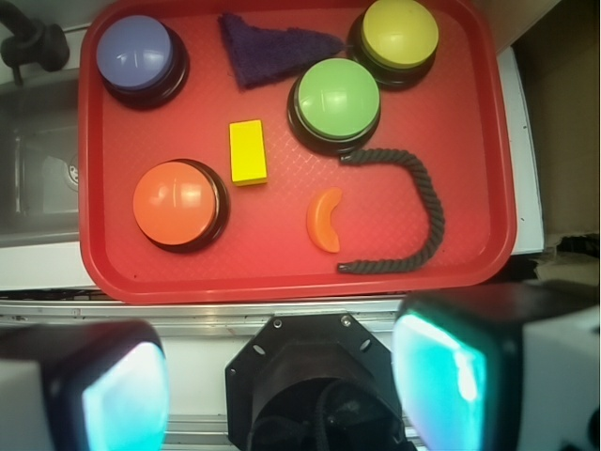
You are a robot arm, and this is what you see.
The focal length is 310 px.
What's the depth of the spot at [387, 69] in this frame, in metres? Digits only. 0.276
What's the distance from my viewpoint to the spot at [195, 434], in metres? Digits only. 0.280
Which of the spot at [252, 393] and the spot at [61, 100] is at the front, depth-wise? spot at [252, 393]
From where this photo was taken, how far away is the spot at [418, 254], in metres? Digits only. 0.288
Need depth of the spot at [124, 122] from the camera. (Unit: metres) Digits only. 0.295
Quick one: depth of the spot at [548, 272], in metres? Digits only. 0.292
